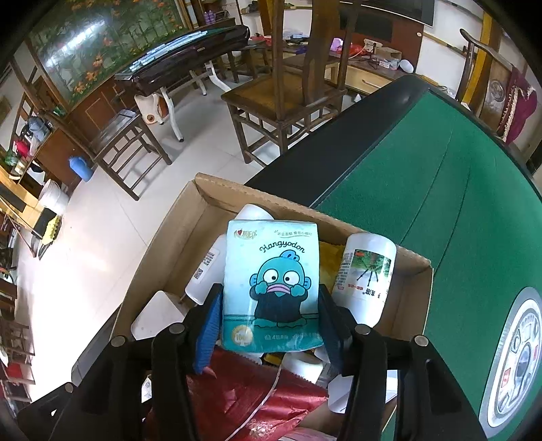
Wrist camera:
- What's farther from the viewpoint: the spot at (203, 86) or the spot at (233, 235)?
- The farther one is the spot at (203, 86).
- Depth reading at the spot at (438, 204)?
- Looks like 0.171m.
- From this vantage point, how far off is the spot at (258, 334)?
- Around 0.097m.
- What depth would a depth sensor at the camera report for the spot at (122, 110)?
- It's 1.068m away.
